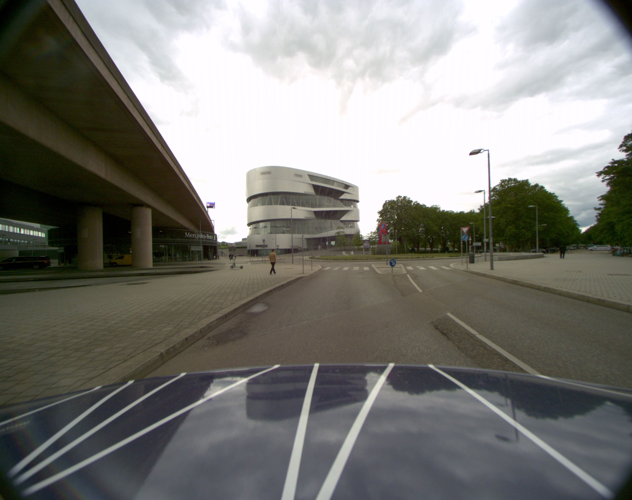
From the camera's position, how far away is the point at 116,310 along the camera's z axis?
5902 millimetres

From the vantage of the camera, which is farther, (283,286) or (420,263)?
(420,263)

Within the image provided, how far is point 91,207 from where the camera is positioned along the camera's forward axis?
24883 millimetres

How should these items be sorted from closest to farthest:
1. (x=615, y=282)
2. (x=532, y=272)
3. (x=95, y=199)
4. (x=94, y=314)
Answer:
(x=94, y=314) → (x=615, y=282) → (x=532, y=272) → (x=95, y=199)

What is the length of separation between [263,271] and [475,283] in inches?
587

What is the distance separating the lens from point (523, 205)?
5741 cm

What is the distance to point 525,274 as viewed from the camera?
35.6ft

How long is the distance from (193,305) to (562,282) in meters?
12.8

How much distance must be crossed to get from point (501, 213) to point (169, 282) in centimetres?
7606

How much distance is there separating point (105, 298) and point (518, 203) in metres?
80.4

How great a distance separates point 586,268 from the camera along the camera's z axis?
12.6m

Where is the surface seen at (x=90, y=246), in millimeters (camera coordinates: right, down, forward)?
(-25329, -656, 24778)

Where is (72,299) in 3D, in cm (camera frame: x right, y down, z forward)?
(-811, 156, 736)

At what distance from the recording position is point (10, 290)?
10.7 meters

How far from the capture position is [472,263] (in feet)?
66.6

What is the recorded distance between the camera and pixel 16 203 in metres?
27.0

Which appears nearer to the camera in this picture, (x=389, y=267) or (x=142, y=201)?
(x=389, y=267)

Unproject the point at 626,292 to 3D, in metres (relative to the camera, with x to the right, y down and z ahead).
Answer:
(8.78, 1.14, 6.30)

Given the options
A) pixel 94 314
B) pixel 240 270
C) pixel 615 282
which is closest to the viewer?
pixel 94 314

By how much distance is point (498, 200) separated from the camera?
6170 centimetres

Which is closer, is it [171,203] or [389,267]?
[389,267]

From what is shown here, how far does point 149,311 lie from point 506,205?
7820 cm

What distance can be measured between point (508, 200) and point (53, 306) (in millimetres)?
80195
